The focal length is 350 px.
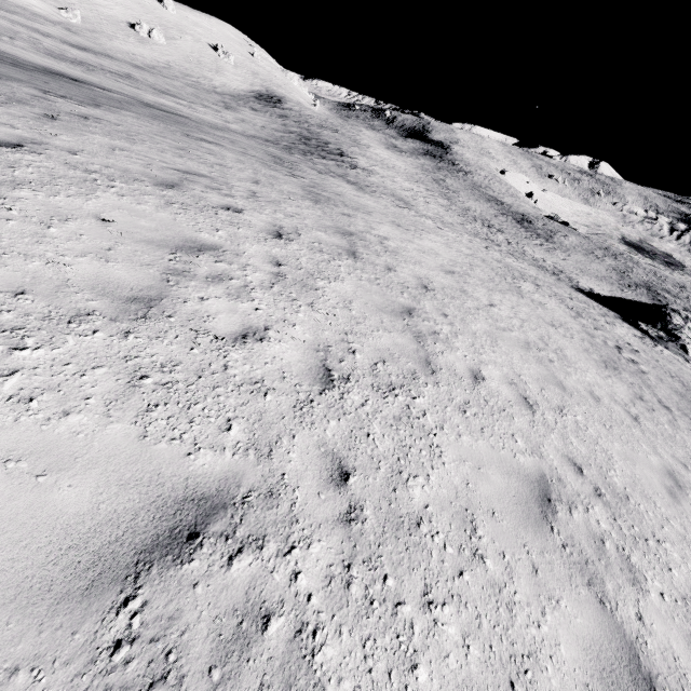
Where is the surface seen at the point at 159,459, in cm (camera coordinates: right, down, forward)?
(-142, 87, 263)

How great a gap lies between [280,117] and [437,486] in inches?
3391

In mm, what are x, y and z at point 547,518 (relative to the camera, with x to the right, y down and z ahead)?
(2390, 2045, 4078)

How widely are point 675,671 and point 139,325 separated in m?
6.08

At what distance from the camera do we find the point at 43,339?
2945 mm

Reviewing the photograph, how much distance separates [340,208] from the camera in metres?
12.7

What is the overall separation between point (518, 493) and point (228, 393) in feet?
11.9

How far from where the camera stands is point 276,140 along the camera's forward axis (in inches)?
1607

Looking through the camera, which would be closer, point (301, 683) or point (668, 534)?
point (301, 683)

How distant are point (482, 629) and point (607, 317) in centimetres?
2561

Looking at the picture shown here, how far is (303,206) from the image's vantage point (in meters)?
10.4

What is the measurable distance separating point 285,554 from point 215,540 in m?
0.51

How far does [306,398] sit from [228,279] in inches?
90.6

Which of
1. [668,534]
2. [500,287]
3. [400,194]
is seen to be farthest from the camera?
[400,194]

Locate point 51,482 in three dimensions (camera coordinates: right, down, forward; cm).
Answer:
(-188, 87, 221)

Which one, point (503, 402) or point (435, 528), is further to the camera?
point (503, 402)

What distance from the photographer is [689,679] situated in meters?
3.18

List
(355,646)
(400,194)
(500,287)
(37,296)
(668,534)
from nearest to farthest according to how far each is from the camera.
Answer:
(355,646) < (37,296) < (668,534) < (500,287) < (400,194)

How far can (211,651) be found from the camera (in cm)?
194

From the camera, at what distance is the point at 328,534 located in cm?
276

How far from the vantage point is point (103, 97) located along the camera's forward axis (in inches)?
512

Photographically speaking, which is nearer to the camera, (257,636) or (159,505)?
(257,636)

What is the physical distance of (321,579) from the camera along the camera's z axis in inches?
97.8
